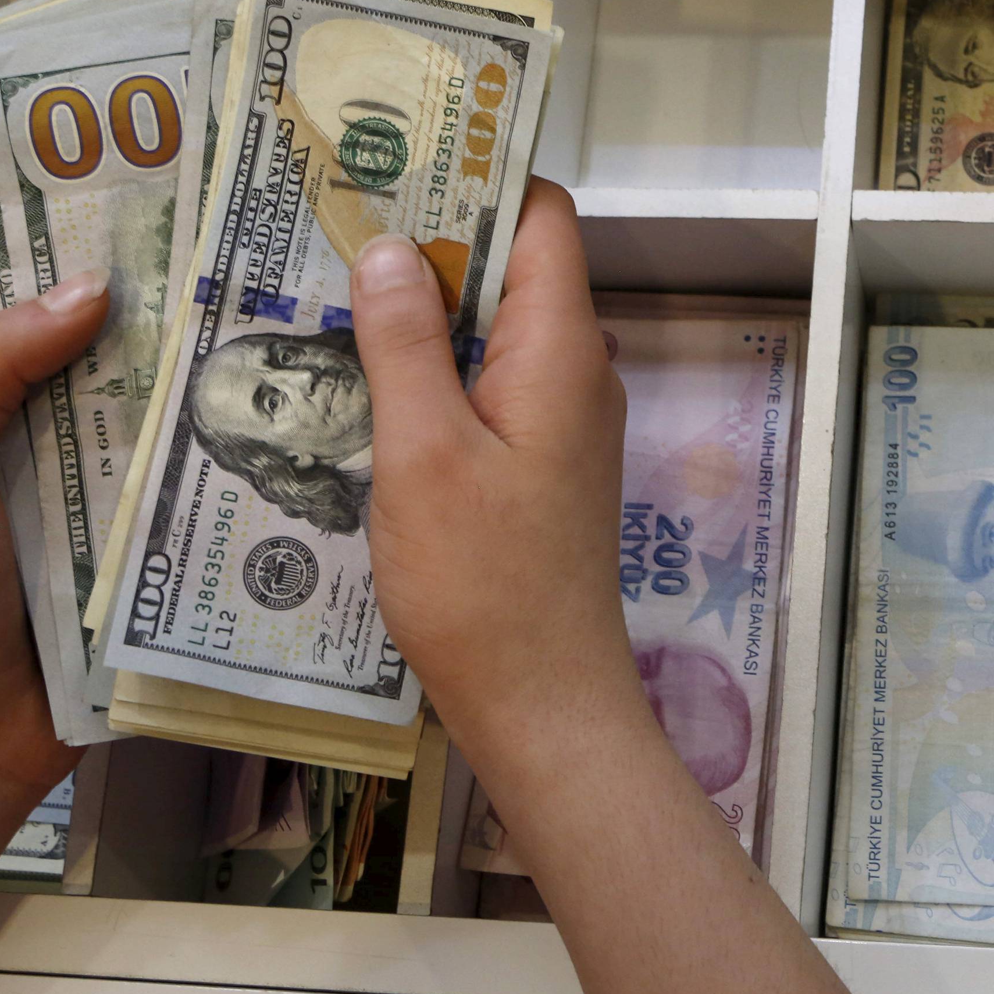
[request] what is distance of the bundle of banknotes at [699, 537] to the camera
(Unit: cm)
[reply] 49.3
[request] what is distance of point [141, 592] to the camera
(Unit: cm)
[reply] 42.1
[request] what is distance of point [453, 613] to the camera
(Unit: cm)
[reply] 39.3
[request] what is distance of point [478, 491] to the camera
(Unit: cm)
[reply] 39.3
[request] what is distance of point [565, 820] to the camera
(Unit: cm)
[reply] 38.5
